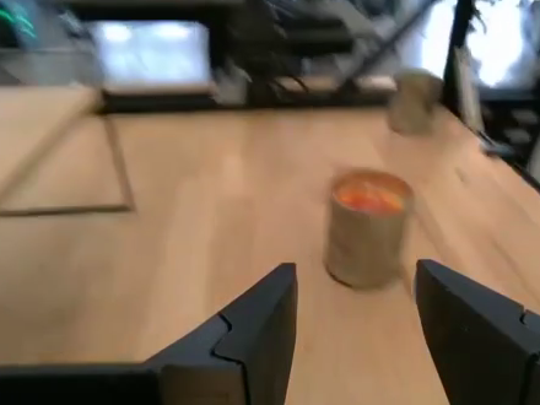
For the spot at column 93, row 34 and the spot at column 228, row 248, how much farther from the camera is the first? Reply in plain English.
62.1 cm, approximately.
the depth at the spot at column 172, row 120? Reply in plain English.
The spot at column 172, row 120 sits about 71.8 cm away.
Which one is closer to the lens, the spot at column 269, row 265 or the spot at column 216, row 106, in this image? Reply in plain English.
Going with the spot at column 269, row 265.
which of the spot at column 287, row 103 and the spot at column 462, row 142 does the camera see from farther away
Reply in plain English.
That's the spot at column 287, row 103.
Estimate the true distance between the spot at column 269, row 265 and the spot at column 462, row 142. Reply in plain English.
Just about 41.9 cm.
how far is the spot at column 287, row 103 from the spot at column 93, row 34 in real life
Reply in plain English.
It comes to 60.8 cm.
